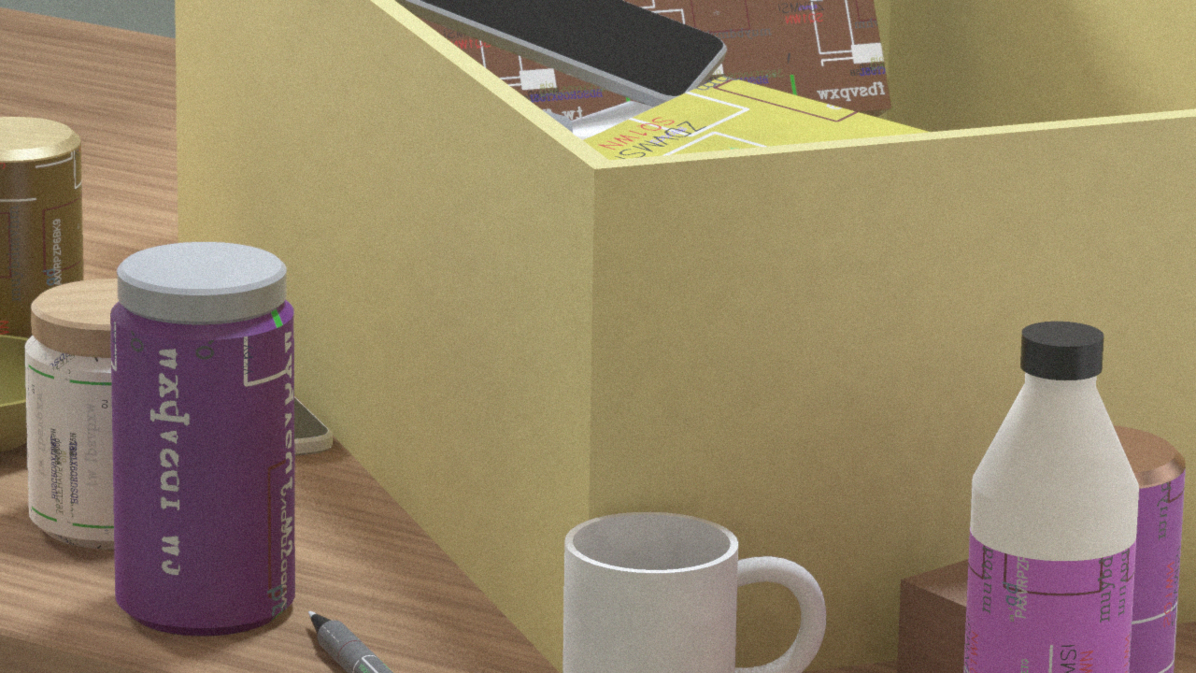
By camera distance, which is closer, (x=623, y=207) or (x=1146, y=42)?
(x=623, y=207)

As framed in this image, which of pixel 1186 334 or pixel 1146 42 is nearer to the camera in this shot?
pixel 1186 334

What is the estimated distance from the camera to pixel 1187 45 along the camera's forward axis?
216.6 centimetres

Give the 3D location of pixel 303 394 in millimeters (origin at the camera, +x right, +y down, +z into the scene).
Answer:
(-139, 28, 2199)

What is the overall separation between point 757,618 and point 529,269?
0.550ft

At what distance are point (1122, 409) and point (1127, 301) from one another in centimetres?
4.7

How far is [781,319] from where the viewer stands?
184.1cm

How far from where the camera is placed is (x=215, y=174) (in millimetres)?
2309

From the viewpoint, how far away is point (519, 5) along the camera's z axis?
2.165 metres

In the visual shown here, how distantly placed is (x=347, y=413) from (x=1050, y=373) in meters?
0.524

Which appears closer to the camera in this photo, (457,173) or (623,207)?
(623,207)

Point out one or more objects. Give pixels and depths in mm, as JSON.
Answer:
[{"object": "bottle", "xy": [1053, 522], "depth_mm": 1692}]

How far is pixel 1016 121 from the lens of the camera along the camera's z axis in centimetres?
234.8

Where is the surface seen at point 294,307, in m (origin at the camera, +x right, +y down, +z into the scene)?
(-0.143, -0.013, 2.199)

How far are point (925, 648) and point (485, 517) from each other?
8.23 inches

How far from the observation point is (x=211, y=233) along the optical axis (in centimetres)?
232.6

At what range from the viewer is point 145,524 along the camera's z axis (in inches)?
74.99

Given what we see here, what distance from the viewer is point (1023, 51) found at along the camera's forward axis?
2.332 m
